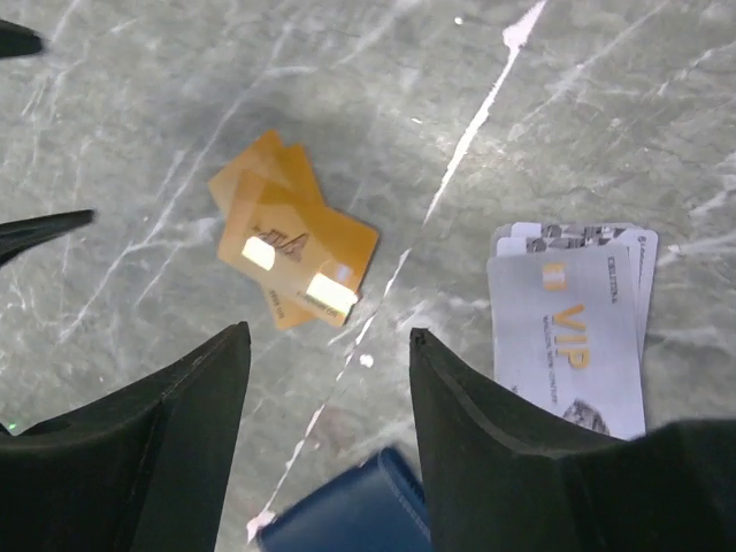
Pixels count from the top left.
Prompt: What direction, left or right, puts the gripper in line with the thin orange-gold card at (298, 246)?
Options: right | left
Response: left

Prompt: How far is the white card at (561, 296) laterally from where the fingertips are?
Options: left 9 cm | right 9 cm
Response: right 9 cm

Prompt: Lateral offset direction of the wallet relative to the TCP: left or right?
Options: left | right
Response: right

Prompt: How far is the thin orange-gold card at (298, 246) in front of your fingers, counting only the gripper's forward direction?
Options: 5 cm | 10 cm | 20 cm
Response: 10 cm

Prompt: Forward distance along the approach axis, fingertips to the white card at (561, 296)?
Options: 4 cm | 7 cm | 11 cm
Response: 4 cm

